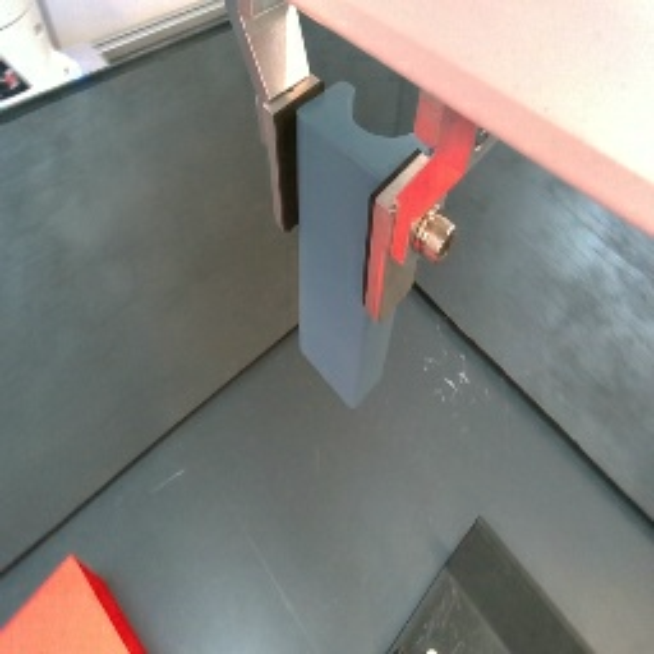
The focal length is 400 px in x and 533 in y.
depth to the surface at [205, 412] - 35.5 centimeters.
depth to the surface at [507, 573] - 27.4 centimeters.
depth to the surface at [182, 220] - 33.3 centimeters.
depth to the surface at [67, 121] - 28.9 centimeters.
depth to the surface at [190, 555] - 30.0 centimeters.
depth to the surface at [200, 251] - 34.2 centimeters.
